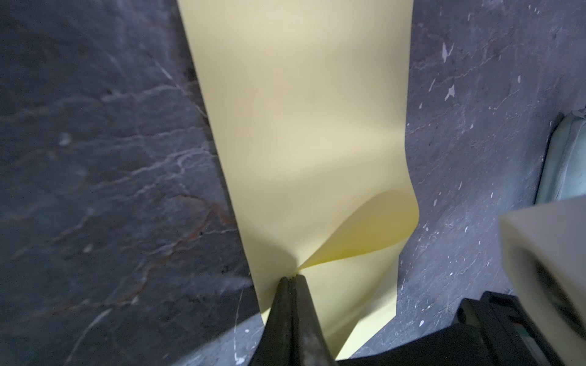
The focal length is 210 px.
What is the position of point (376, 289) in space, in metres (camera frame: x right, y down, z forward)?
(0.057, 0.073, 0.137)

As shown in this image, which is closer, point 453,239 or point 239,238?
point 239,238

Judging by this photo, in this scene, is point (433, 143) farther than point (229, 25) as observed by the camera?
Yes

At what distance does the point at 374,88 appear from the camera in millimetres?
92

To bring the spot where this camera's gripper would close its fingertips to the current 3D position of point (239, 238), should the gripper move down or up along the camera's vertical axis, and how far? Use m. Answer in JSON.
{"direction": "up", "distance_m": 0.028}

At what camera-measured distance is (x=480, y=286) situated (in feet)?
0.94

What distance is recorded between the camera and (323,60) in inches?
2.99

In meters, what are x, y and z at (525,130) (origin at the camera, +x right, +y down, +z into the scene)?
(0.248, -0.043, 0.217)

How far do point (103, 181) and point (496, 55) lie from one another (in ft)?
0.75

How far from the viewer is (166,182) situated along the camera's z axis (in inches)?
2.42

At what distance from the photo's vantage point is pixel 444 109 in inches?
5.04

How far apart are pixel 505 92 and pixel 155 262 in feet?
0.84

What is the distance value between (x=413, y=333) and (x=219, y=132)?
24.9 cm

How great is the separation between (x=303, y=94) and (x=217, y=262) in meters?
0.07

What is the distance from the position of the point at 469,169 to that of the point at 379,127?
12.5 centimetres

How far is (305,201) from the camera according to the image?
0.09 meters

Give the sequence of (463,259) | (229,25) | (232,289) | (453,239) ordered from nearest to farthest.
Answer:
(229,25)
(232,289)
(453,239)
(463,259)

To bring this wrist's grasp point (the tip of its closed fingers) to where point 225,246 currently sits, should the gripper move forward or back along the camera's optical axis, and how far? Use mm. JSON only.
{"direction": "back", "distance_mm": 18}

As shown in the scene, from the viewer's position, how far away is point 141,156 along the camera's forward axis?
5.7cm

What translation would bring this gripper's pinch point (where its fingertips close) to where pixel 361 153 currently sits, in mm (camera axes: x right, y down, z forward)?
(34, -60, 4)

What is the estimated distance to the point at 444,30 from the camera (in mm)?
109

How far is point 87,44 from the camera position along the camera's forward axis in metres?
0.05

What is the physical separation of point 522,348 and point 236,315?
0.12m

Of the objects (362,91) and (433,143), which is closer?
(362,91)

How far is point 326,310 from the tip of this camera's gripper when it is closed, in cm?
3.2

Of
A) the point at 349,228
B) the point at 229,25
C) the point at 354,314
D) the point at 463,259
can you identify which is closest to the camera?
the point at 229,25

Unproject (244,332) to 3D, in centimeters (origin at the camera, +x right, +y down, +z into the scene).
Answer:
(-2.1, 6.6, 9.1)
